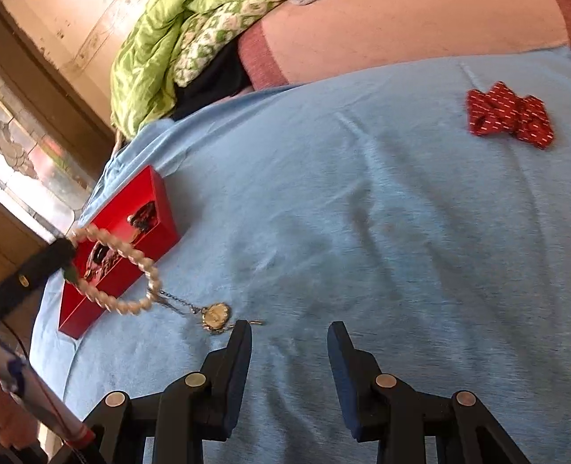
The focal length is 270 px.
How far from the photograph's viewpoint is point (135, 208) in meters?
0.43

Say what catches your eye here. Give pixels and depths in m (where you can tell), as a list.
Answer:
- round gold pendant (215, 316): 0.205 m
- red tray (159, 209): 0.317 m
- whole pearl bracelet (133, 271)
- red dotted scrunchie (510, 116)
- blue sheet (381, 240): 0.182 m

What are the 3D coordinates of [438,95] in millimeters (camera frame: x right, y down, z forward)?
(181, -169, 261)

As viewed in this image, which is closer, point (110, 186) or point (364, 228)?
point (364, 228)

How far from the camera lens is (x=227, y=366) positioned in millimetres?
82

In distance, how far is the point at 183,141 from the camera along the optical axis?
1.742 feet

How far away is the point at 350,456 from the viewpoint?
10.1cm

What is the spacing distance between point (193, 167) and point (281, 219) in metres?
0.26

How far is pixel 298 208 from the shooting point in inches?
9.54

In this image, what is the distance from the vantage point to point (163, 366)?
7.69 inches

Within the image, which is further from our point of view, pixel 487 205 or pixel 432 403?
pixel 487 205

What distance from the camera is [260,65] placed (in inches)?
19.94

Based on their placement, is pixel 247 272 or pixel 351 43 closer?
pixel 247 272

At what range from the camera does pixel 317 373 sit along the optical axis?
0.14 m

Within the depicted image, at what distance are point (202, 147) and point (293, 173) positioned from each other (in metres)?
0.27

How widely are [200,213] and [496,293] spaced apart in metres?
0.31

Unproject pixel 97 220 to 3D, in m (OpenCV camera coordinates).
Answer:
(-0.370, -0.031, 0.445)
